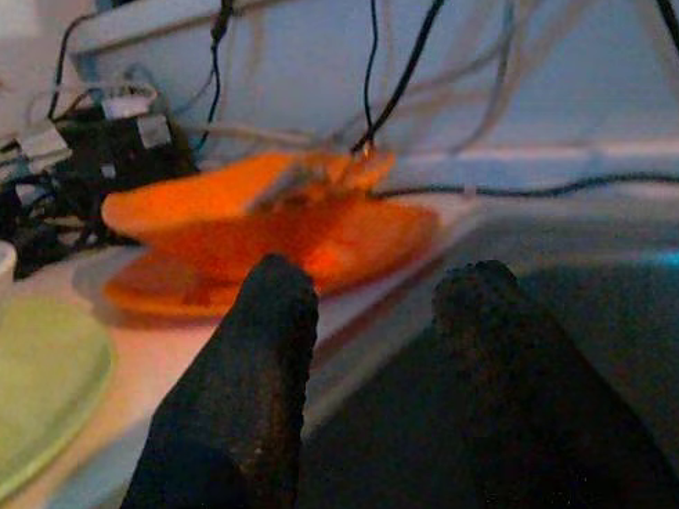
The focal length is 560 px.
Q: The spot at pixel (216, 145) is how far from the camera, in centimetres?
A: I'd estimate 65.0 centimetres.
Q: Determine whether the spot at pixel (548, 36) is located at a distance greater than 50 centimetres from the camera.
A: no
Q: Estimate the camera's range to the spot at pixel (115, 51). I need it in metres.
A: 0.735 metres.
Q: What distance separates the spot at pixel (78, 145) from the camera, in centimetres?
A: The depth is 62.9 centimetres.
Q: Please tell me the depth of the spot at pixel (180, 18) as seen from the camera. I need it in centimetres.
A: 60.5 centimetres, roughly.
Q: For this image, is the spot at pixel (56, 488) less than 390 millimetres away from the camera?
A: yes
